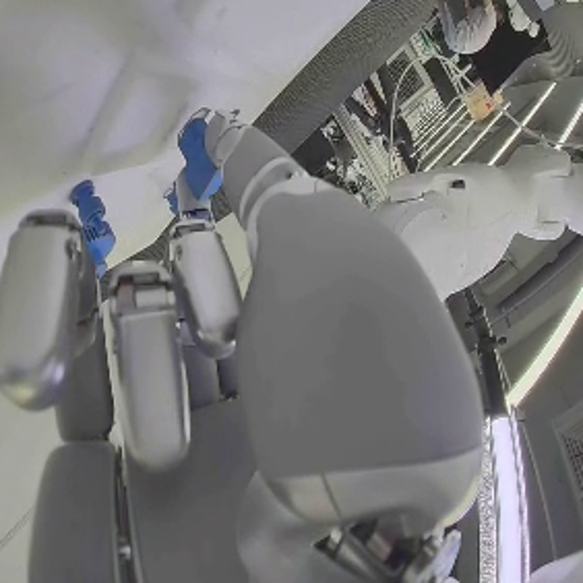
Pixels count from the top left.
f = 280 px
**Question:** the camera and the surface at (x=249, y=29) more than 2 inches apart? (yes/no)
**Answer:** yes

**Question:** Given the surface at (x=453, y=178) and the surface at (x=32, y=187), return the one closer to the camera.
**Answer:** the surface at (x=32, y=187)

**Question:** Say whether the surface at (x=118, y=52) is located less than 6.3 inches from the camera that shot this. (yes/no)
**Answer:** yes

